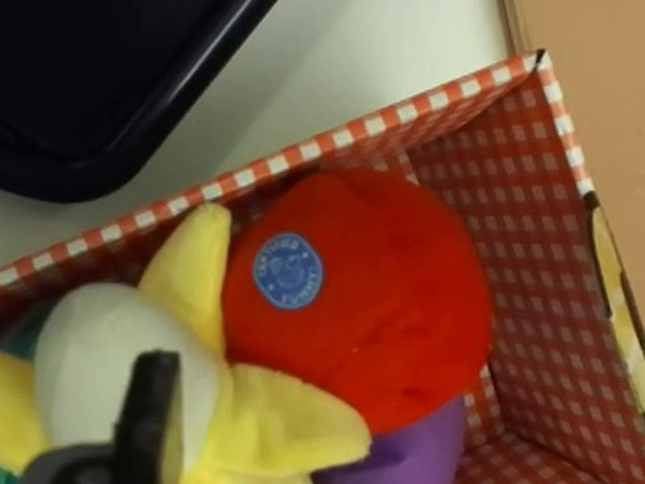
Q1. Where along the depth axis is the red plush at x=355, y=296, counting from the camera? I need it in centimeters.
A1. around 25.7 centimeters

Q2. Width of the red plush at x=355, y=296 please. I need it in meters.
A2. around 0.079 meters

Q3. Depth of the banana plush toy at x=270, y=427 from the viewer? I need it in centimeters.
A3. around 24.9 centimeters

